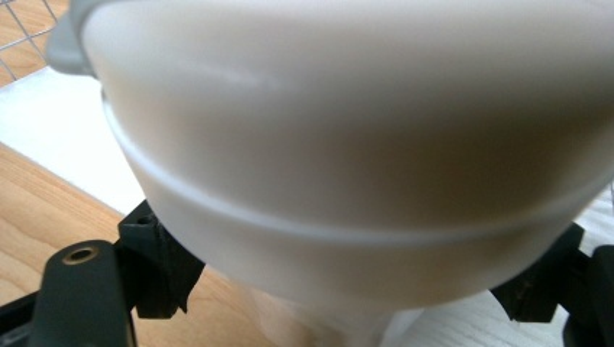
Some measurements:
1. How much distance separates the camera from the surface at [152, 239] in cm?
About 7.2 cm
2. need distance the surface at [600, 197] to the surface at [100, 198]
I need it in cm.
About 25.9 cm
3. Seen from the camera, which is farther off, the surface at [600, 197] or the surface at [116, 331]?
The surface at [600, 197]
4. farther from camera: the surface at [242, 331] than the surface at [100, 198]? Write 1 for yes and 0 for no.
0
